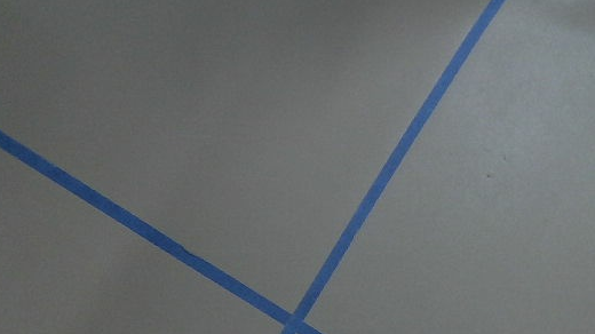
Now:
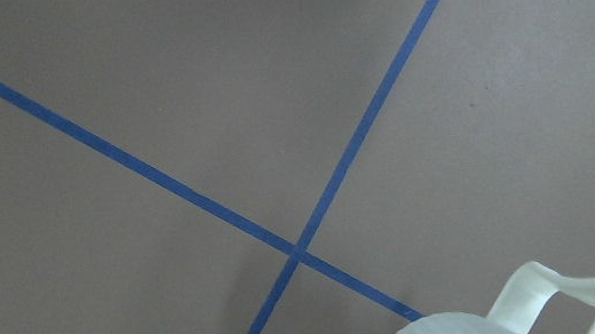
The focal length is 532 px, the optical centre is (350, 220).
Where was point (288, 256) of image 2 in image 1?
[283, 326]
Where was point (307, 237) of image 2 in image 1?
[305, 306]
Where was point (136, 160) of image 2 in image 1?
[128, 213]
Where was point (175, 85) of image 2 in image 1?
[177, 135]
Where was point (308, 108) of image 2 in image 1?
[317, 168]
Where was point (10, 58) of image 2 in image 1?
[2, 96]
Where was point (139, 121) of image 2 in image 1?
[134, 171]
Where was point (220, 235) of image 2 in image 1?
[211, 299]
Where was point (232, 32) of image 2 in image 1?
[243, 84]
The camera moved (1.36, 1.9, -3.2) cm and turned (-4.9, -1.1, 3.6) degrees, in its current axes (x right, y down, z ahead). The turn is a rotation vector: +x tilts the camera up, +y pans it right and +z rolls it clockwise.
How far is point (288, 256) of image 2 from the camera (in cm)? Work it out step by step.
Same point in image 1: (283, 326)
Lens distortion: small
Corrected for the turn = (283, 326) rotated by (4.9, 1.1, -3.6) degrees = (299, 283)
Shift in y = 283 − 256 = 27 px
Pixels from centre = 283 − 220 = 63 px
Depth = (focal length × move down − pixels from centre × move ahead) / shift = (532 × 1.9 − 63 × (-3.2)) / 27 = (1010.8 − (-201.6)) / 27 = 1212.4 / 27 = 44.9 cm
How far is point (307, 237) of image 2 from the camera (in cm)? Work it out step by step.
Same point in image 1: (305, 306)
Lens distortion: small
Corrected for the turn = (305, 306) rotated by (4.9, 1.1, -3.6) degrees = (320, 262)
Shift in y = 262 − 237 = 25 px
Pixels from centre = 262 − 220 = 42 px
Depth = (focal length × move down − pixels from centre × move ahead) / shift = (532 × 1.9 − 42 × (-3.2)) / 25 = (1010.8 − (-134.4)) / 25 = 1145.2 / 25 = 45.8 cm
